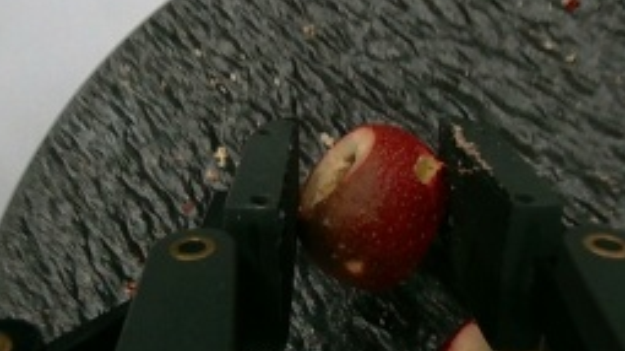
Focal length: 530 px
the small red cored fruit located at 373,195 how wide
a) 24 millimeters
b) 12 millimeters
a)
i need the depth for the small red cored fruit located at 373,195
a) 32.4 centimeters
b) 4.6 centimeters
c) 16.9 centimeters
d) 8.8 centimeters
d)
